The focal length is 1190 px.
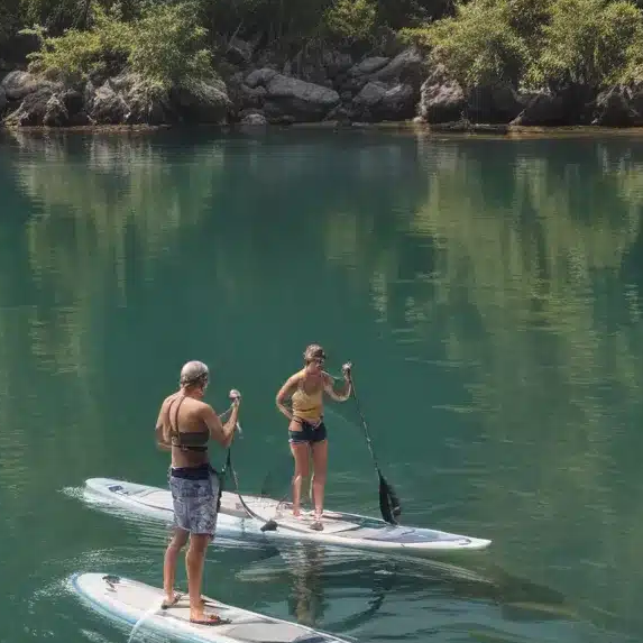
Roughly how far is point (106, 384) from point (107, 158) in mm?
35050

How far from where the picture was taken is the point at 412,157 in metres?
50.4

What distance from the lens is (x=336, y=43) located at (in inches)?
2783

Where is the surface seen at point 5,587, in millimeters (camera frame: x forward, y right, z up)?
(10866, -2947, -2479)

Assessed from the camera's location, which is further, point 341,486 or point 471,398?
point 471,398

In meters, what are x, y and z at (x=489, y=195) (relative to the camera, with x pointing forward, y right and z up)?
(38.90, 5.39, 4.03)

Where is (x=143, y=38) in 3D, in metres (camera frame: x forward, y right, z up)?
(64.08, -9.61, 15.21)

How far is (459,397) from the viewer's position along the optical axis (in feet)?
56.6

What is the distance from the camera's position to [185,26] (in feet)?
212

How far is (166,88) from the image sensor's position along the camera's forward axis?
6421cm

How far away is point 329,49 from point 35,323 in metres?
51.9

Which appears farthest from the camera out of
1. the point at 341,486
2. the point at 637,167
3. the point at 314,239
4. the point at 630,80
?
the point at 630,80

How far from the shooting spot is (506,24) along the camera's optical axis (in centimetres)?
6191

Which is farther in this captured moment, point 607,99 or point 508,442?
point 607,99

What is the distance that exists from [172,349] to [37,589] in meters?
9.12

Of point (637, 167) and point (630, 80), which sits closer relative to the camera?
point (637, 167)

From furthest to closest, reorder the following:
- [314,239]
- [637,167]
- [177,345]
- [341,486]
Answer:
1. [637,167]
2. [314,239]
3. [177,345]
4. [341,486]

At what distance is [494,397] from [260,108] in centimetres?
5388

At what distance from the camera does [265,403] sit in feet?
55.3

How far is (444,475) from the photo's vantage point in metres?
14.2

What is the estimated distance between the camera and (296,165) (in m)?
47.6

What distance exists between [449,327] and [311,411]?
9.33m

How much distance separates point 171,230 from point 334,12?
133 feet
